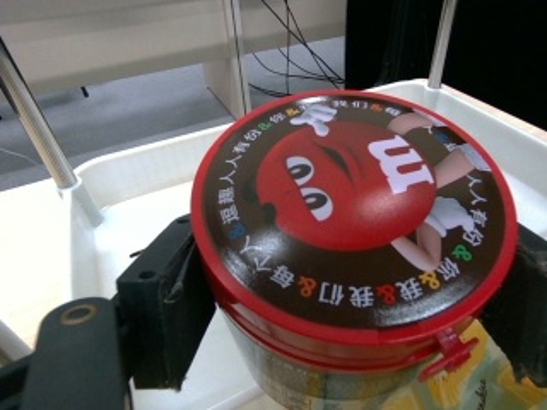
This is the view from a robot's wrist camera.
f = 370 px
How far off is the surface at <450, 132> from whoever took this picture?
8.5 centimeters

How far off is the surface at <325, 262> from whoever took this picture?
6.5 centimeters

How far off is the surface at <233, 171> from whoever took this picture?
8.1 centimeters

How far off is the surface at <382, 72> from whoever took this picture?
131.7 centimeters

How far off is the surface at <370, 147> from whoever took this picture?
8.2 centimeters

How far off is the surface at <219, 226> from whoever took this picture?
7.3 centimeters

